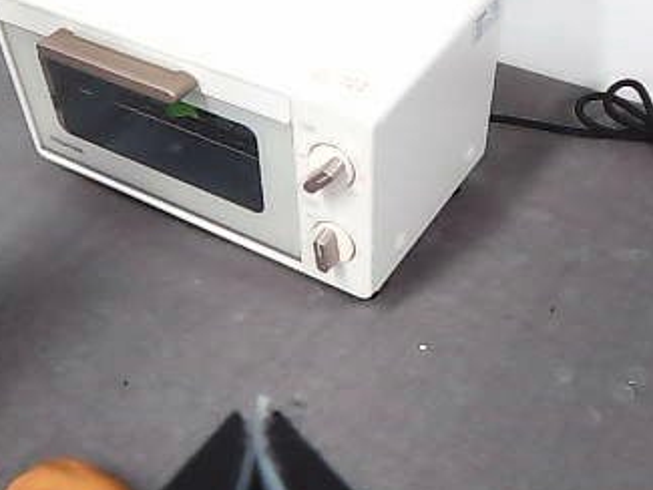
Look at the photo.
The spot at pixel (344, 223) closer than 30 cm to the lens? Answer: nope
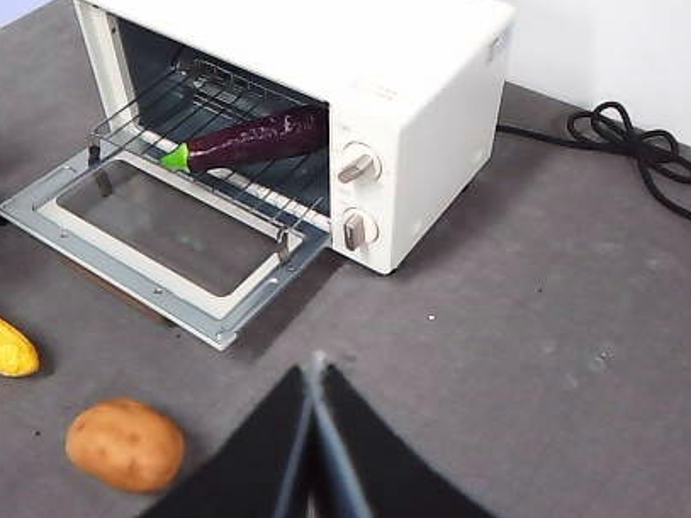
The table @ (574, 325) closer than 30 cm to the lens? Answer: nope
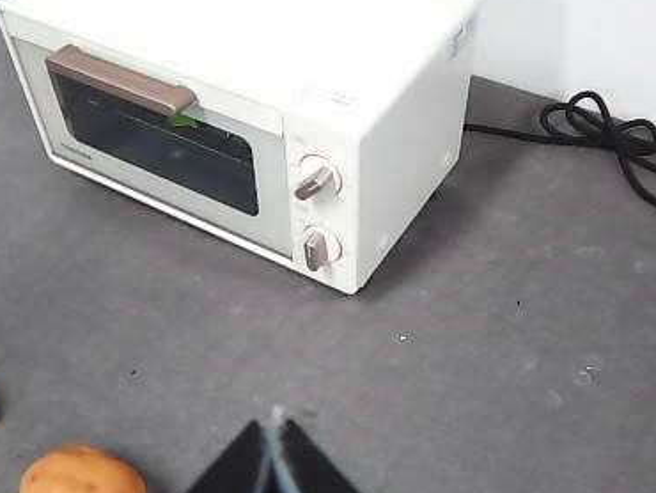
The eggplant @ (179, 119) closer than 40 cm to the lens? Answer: nope
